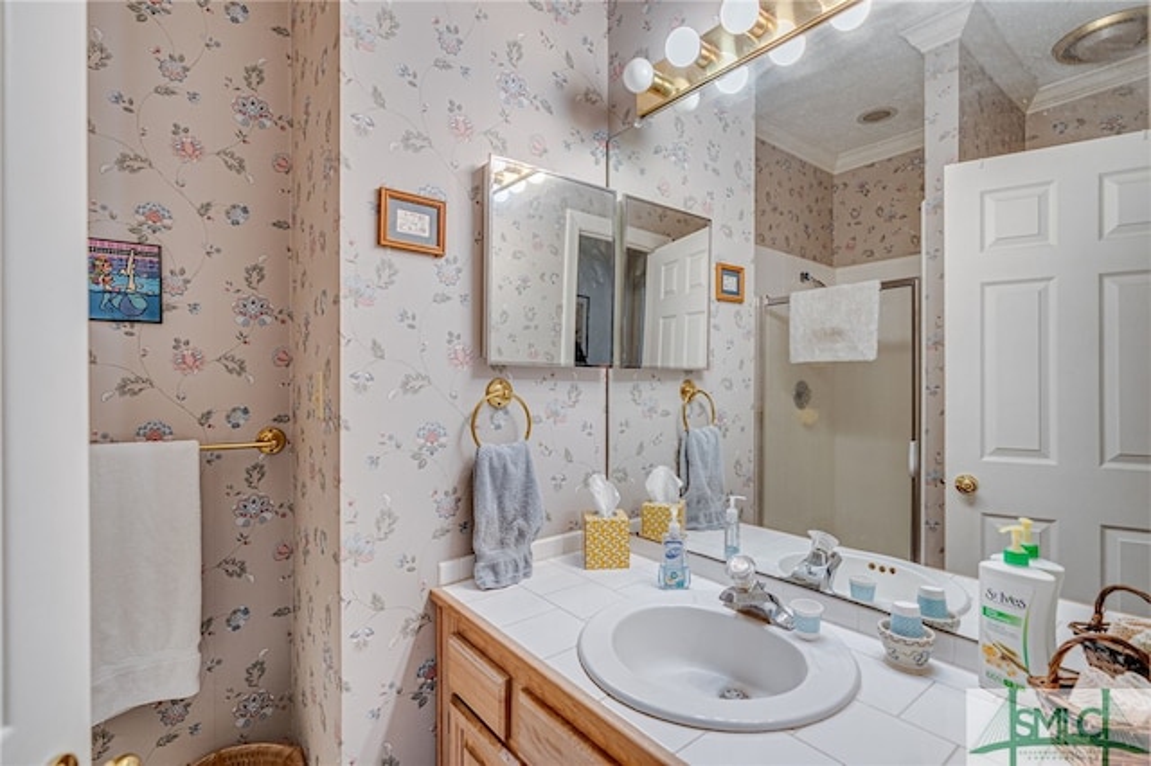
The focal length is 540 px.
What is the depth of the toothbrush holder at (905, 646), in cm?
87.1
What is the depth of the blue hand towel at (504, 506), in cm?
128.3
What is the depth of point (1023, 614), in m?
0.770
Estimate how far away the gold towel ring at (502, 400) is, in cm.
134.5
